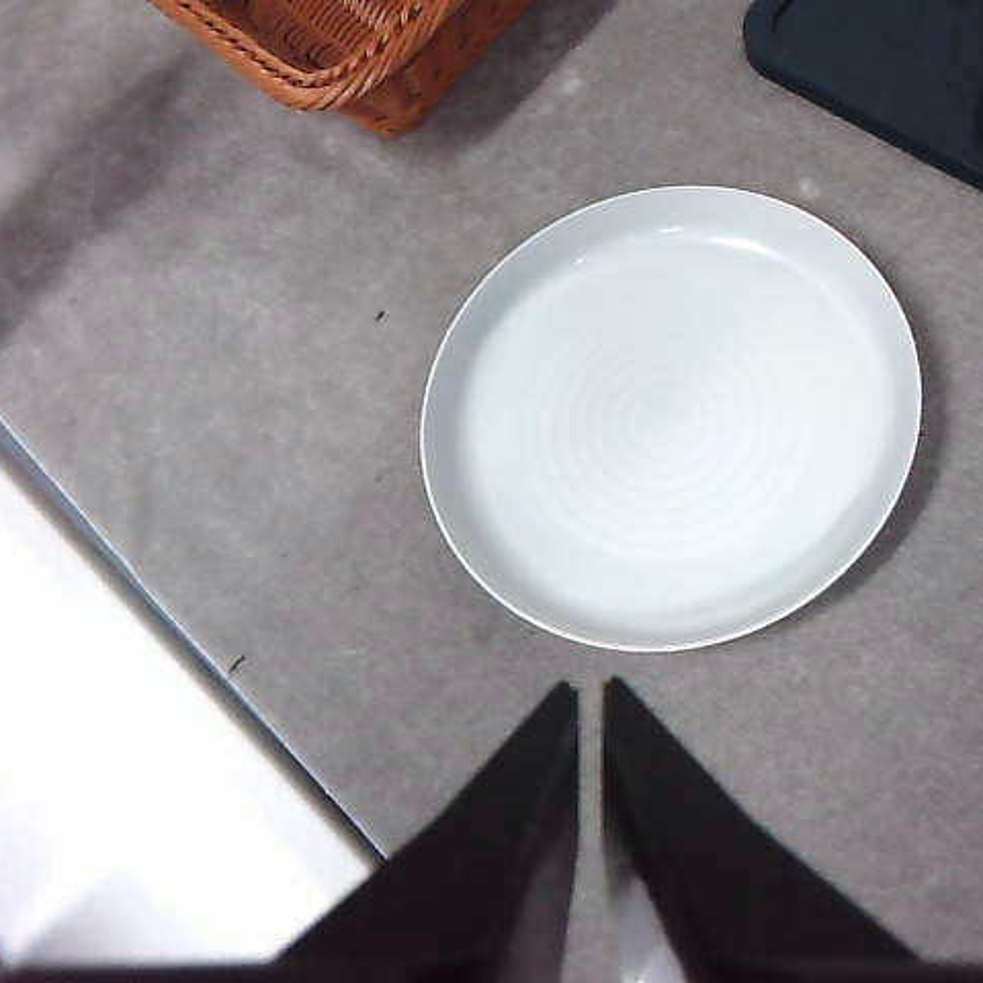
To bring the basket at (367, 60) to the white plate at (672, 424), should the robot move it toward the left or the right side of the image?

right

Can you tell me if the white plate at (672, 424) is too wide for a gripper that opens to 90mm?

Yes

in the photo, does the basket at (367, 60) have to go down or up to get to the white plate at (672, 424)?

down

